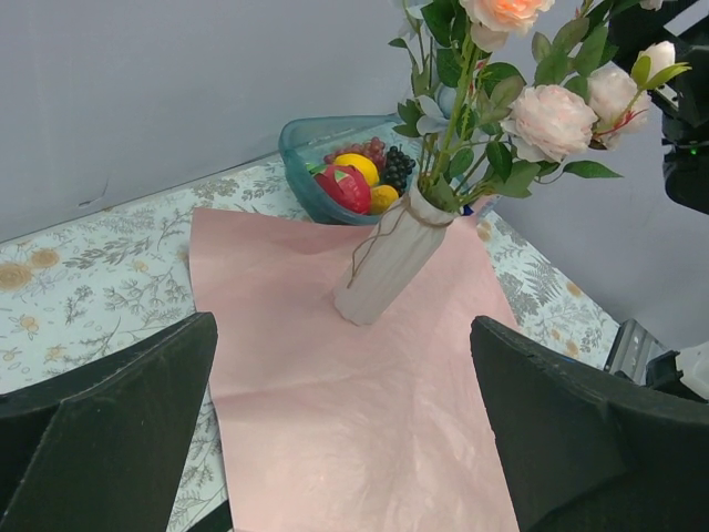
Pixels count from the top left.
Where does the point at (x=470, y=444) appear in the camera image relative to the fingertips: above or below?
The point at (x=470, y=444) appears below the fingertips in the camera image.
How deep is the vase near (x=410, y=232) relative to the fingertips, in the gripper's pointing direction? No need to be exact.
Roughly 0.28 m ahead of the tips.
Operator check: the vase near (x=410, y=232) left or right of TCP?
Looks like right.
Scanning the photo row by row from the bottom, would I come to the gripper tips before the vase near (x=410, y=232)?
Yes.
